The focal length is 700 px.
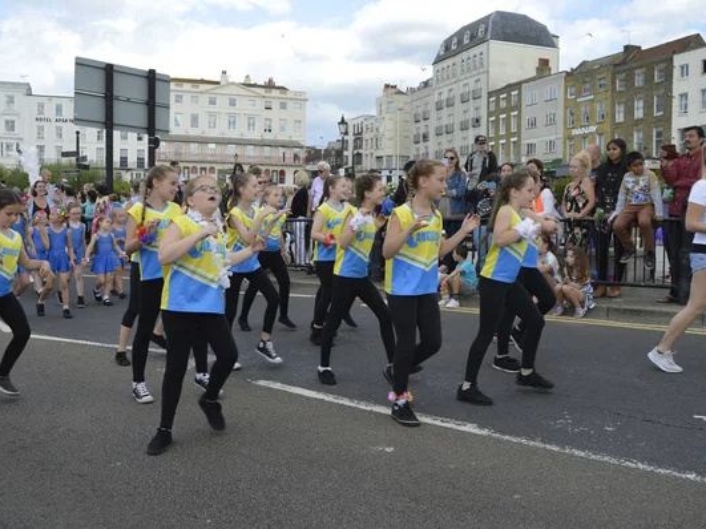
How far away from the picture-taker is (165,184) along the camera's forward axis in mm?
5930

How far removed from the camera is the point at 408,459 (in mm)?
4457

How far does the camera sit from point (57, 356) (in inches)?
297

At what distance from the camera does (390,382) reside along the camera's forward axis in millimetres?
6140

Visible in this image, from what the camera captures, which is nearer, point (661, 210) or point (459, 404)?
point (459, 404)

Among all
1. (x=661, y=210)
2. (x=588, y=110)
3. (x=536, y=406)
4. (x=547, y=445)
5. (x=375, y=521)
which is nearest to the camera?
(x=375, y=521)

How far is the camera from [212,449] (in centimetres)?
466

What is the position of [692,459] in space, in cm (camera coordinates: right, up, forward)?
(212, -122, 444)

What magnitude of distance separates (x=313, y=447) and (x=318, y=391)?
146cm

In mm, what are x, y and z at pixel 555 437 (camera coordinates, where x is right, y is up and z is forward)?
(1392, -1196, 4872)

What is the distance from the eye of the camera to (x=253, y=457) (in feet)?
14.7

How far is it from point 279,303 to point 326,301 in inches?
25.9

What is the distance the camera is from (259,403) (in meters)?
5.77

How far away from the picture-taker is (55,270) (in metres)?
11.5

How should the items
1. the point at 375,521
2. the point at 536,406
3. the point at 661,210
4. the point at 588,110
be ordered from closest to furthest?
the point at 375,521, the point at 536,406, the point at 661,210, the point at 588,110

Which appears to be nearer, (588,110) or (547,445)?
(547,445)

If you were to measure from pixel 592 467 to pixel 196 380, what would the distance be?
3.40 metres

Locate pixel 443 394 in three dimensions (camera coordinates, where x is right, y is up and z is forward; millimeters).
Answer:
(773, -1109, 6028)

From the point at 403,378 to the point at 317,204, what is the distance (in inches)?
368

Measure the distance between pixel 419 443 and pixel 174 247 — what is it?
2086 millimetres

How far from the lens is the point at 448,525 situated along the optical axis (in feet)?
11.5

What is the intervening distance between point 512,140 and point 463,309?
68572 millimetres
